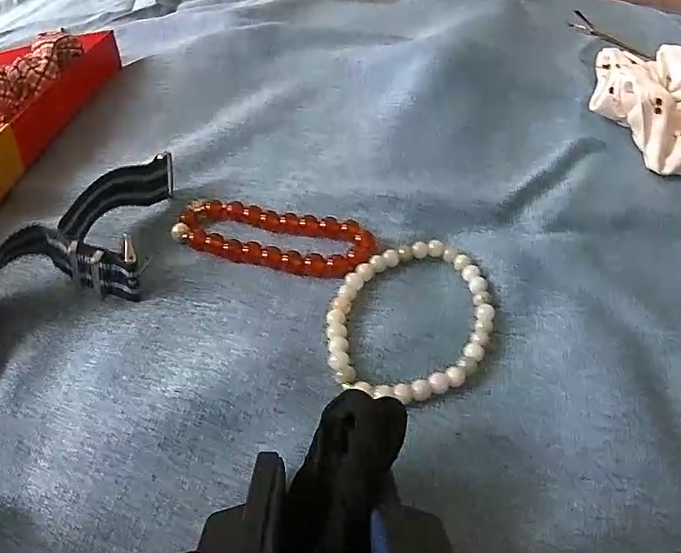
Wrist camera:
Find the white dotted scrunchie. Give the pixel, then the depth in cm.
(x=668, y=107), 19.6 cm
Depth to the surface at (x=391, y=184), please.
20.4 cm
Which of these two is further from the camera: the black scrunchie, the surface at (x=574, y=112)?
I can't spot any black scrunchie.
